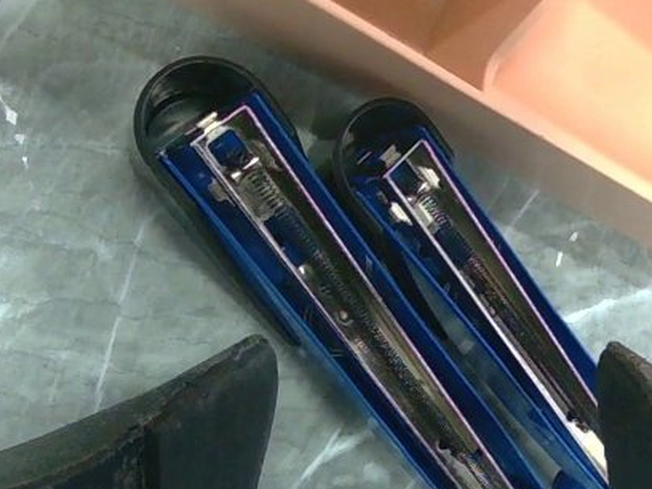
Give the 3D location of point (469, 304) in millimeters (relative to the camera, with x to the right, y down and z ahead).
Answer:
(35, 15, 164)

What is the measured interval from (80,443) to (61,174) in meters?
0.075

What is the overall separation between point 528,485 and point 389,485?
39mm

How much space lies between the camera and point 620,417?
0.379ft

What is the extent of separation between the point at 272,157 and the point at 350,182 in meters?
0.018

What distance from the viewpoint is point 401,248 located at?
0.159 m

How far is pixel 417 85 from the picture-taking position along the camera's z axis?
147 mm

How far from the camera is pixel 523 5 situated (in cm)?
13.4

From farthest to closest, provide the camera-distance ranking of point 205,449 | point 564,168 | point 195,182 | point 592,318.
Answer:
point 592,318 > point 564,168 > point 195,182 > point 205,449

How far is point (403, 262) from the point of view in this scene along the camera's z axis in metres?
0.163

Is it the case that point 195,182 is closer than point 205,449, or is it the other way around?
point 205,449

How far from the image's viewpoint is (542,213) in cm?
20.1

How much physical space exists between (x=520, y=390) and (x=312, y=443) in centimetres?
5.7

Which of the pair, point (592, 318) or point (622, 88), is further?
point (592, 318)

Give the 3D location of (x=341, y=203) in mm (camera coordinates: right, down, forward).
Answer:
(4, -9, 162)

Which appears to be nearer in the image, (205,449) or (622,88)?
(205,449)

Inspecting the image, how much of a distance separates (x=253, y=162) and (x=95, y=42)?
42 millimetres

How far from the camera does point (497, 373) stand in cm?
18.1

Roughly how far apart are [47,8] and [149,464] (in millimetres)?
99

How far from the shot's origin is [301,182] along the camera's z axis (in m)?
0.148

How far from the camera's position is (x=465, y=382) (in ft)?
0.547

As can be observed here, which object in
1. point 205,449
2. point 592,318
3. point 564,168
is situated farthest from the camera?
point 592,318

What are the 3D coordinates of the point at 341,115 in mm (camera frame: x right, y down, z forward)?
(4, -31, 173)
